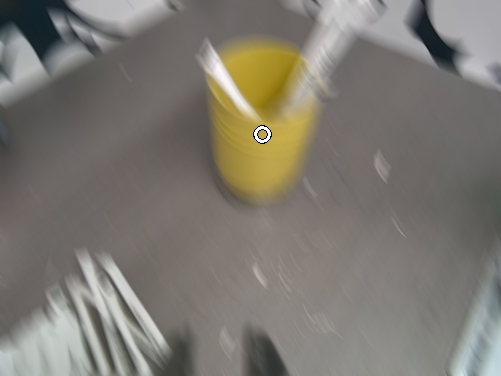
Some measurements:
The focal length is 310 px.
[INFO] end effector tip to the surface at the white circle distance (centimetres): 23.4
